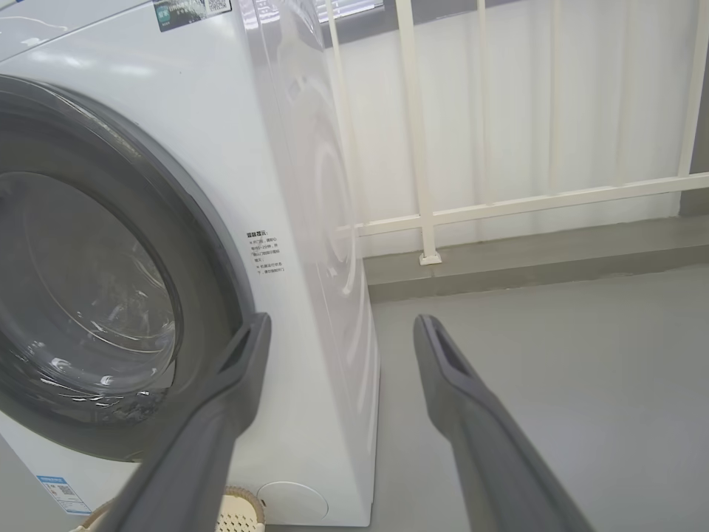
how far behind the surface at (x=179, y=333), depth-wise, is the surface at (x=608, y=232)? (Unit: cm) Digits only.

77.3

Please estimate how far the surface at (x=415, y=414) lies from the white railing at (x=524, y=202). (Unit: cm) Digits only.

70.3

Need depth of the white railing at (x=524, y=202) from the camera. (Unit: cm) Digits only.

108.0

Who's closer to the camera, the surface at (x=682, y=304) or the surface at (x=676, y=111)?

surface at (x=682, y=304)

